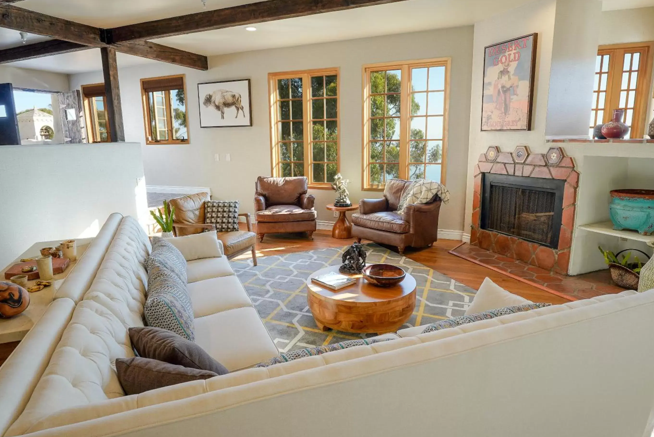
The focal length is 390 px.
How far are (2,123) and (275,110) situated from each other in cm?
496

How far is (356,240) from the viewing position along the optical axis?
5511 mm

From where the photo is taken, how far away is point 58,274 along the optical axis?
228cm

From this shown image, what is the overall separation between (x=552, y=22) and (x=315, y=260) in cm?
347

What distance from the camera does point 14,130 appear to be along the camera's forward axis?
7.05m

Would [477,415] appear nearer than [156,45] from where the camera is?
Yes

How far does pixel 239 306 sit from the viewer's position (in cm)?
242

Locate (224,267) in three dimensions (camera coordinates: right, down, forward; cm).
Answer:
(-81, 39, 309)

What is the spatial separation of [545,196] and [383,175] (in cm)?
225

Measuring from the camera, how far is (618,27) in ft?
14.2

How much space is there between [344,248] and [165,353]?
3.89 m

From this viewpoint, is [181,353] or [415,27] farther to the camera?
[415,27]

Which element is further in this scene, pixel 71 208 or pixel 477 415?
pixel 71 208

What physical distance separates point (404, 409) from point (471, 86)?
4.81 metres

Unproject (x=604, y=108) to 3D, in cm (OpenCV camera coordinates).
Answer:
(328, -129, 461)

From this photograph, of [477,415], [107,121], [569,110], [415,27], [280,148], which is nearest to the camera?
[477,415]

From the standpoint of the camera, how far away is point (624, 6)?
13.8 ft

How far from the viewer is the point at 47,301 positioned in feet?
6.28

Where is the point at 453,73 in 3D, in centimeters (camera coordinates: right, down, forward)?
(165, -188, 506)

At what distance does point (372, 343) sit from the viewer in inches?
50.2

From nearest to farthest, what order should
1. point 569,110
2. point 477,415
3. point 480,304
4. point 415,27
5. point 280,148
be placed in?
point 477,415 → point 480,304 → point 569,110 → point 415,27 → point 280,148

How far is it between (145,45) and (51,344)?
199 inches

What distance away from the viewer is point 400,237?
15.4 feet
